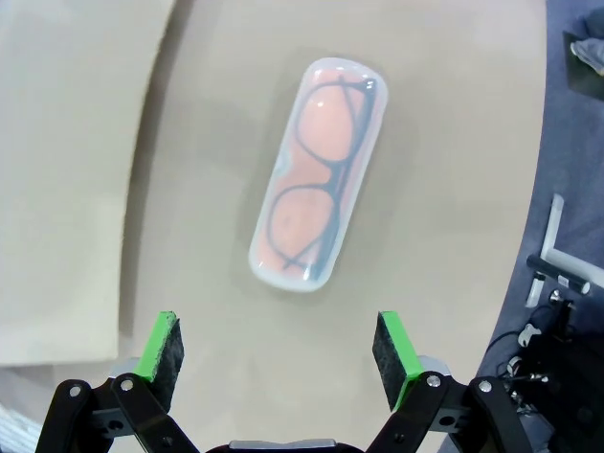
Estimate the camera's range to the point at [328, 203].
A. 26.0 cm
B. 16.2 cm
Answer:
A
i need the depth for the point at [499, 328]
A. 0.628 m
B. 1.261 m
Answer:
B
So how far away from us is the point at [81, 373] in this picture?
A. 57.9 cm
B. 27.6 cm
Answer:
B
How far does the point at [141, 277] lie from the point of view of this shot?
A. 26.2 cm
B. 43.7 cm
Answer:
A
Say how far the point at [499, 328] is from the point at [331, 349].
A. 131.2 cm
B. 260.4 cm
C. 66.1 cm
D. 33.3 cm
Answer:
A
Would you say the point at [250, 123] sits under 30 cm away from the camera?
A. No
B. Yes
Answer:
B
